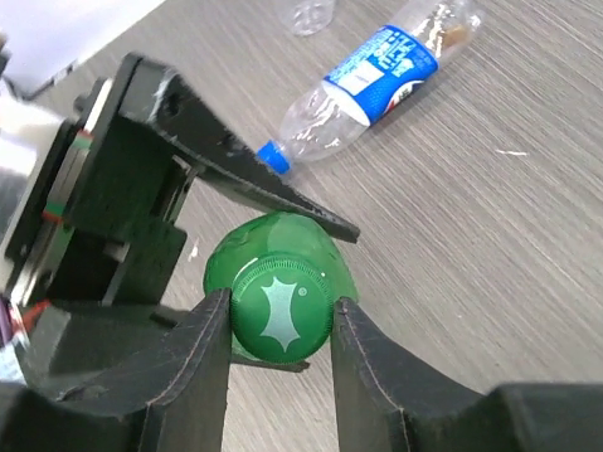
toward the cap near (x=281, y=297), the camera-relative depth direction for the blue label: closer
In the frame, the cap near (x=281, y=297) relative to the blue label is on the left.
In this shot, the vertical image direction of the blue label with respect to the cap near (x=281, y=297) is up.
